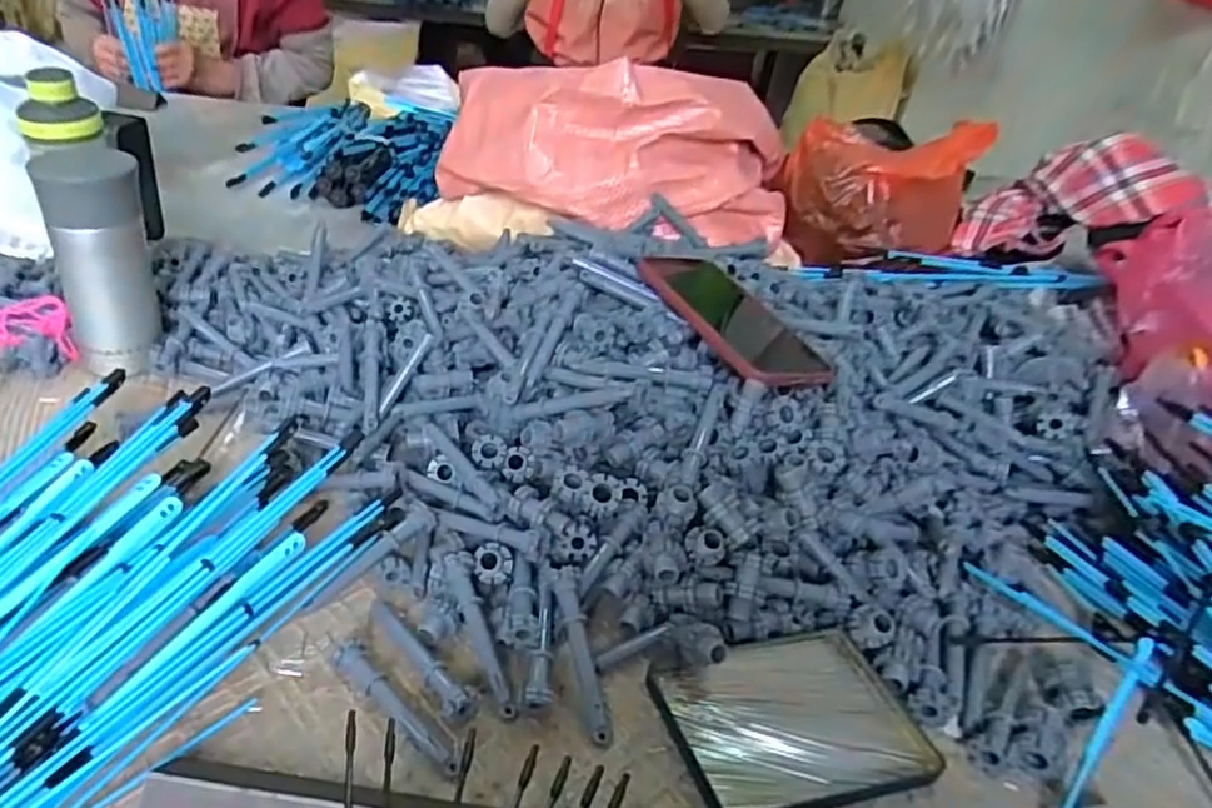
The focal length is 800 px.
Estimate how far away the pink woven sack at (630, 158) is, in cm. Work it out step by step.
Edges: (441, 149), (786, 212)
True size ≈ 33.8 cm
Apparent size = √((786 - 441)² + (212 - 149)²) = 351 px
Depth = focal length · true size / apparent size = 800 · 33.8 / 351 = 77.0 cm
